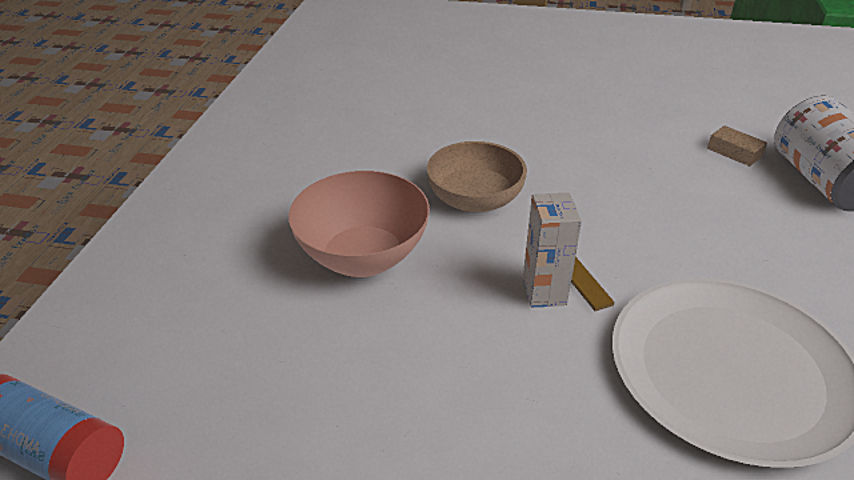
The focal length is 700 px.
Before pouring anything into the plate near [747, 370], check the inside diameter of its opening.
17.5 cm
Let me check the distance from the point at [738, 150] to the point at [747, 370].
30.9 cm
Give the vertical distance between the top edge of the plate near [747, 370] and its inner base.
1.0 cm
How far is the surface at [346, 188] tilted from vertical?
22°
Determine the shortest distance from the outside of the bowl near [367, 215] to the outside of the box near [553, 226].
8.6 cm
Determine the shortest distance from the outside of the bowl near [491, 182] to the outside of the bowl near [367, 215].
3.9 cm
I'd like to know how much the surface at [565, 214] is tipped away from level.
1°
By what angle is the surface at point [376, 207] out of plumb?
36°
